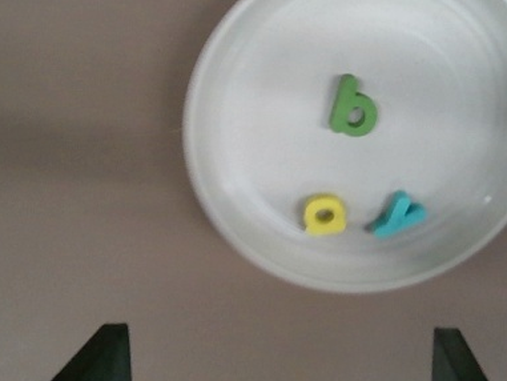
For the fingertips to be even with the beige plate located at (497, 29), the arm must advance 0.12 meters.
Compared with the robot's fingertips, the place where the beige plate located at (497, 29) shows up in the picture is higher.
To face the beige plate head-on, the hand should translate 0.11 meters right and 0.11 meters up.
